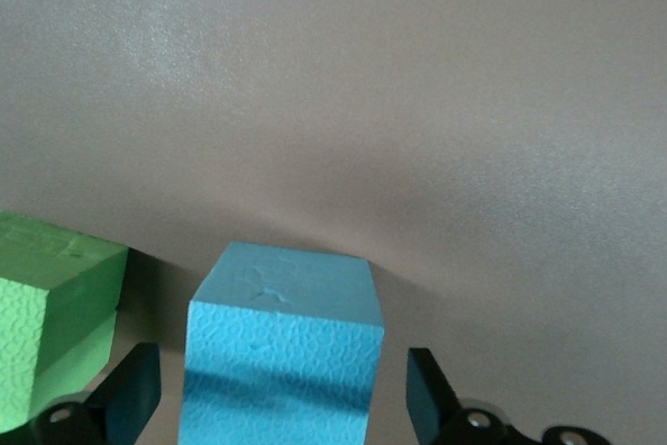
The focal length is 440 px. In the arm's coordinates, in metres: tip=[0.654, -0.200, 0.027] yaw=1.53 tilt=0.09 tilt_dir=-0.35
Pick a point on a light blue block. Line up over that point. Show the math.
Light blue block: pixel (281, 370)
Where the gripper would land: (283, 370)
Gap right in the picture ≈ 0.002 m
Gap up in the picture ≈ 0.018 m
Picture right, in the arm's axes = (cos(yaw), sin(yaw)) = (cos(1.53), sin(1.53)) = (0.041, 0.999)
Picture up, in the arm's axes = (-sin(yaw), cos(yaw)) = (-0.999, 0.041)
Move = gap right × picture right + gap up × picture up = 0.002 × (0.041, 0.999) + 0.018 × (-0.999, 0.041) = (-0.018, 0.003) m
Goal = tip + move = (0.654, -0.200) + (-0.018, 0.003) = (0.636, -0.197) m
Length of the move = √((-0.018)² + 0.003²) = 0.018 m
Lined up before moving (within 0.02 m)? 0.018 < 0.02, so yes
